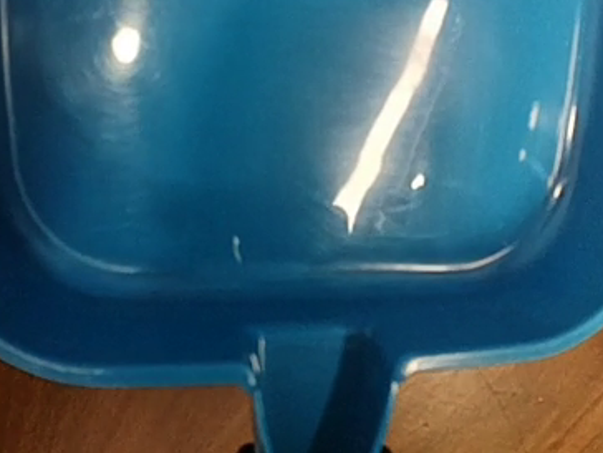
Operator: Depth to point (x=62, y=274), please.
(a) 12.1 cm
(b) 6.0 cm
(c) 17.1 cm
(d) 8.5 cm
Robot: (d) 8.5 cm
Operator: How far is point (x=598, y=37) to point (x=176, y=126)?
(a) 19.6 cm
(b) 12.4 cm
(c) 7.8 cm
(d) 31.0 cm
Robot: (c) 7.8 cm
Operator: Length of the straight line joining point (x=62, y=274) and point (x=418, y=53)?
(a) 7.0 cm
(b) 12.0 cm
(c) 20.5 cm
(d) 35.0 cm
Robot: (a) 7.0 cm
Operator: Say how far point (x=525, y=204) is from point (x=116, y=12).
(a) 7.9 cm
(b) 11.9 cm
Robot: (a) 7.9 cm
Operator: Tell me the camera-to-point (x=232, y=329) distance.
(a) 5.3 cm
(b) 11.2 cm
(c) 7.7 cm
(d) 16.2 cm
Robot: (c) 7.7 cm
